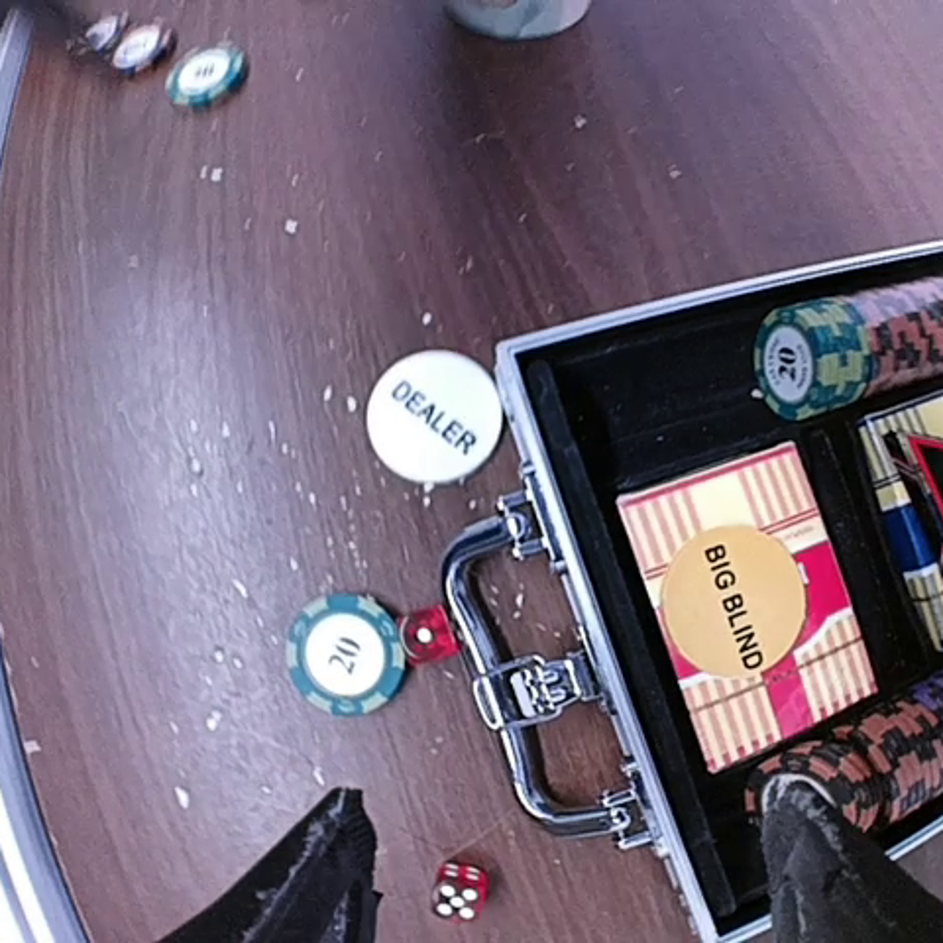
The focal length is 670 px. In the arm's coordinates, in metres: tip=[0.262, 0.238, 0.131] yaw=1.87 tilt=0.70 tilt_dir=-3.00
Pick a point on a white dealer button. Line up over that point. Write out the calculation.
White dealer button: at (437, 417)
Spot straight below the gripper: (526, 737)
Gap right in the image ≈ -0.030 m
Gap up in the image ≈ 0.107 m
Image right, in the arm's axes = (cos(yaw), sin(yaw)) = (cos(1.87), sin(1.87)) = (-0.295, 0.956)
Image up, in the arm's axes = (-sin(yaw), cos(yaw)) = (-0.956, -0.295)
Move = gap right * image right + gap up * image up = -0.030 * (-0.295, 0.956) + 0.107 * (-0.956, -0.295) = (-0.093, -0.060) m
Goal = tip + move = (0.262, 0.238) + (-0.093, -0.060) = (0.169, 0.178) m
Length of the move = sqrt((-0.093)^2 + (-0.060)^2) = 0.111 m
Lined up to begin with (within 0.02 m)? 0.111 >= 0.02, so no
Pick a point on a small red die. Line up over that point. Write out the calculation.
Small red die: at (462, 883)
Spot straight below the gripper: (526, 737)
Gap right in the image ≈ -0.021 m
Gap up in the image ≈ -0.049 m
Image right, in the arm's axes = (cos(yaw), sin(yaw)) = (cos(1.87), sin(1.87)) = (-0.295, 0.956)
Image up, in the arm's axes = (-sin(yaw), cos(yaw)) = (-0.956, -0.295)
Move = gap right * image right + gap up * image up = -0.021 * (-0.295, 0.956) + (-0.049) * (-0.956, -0.295) = (0.053, -0.006) m
Goal = tip + move = (0.262, 0.238) + (0.053, -0.006) = (0.315, 0.232) m
Length of the move = sqrt(0.053^2 + (-0.006)^2) = 0.053 m
Lined up to begin with (within 0.02 m)? 0.053 >= 0.02, so no
